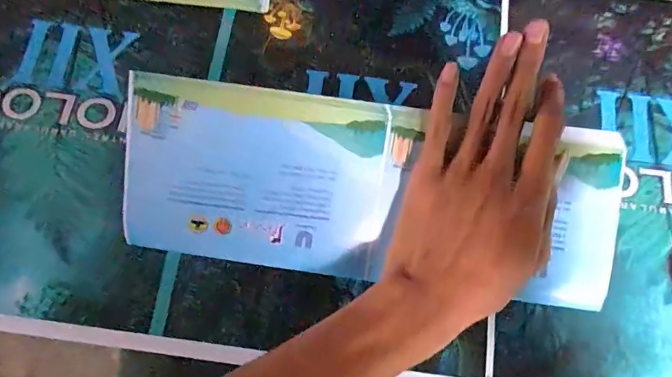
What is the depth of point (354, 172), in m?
0.271
